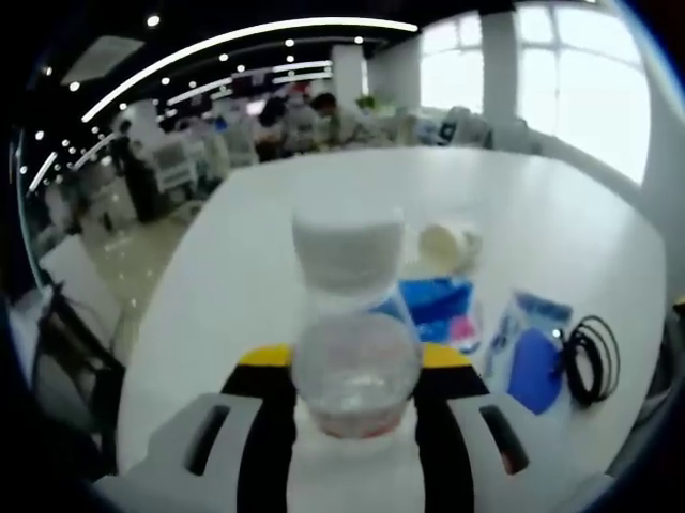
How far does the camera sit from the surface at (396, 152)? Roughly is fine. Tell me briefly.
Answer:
0.9 meters or so.
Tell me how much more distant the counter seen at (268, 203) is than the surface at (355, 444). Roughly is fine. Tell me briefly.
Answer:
Close to 0.4 meters.
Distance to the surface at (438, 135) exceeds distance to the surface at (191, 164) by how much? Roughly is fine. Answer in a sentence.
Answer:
The surface at (438, 135) sits 0.5 meters further back.
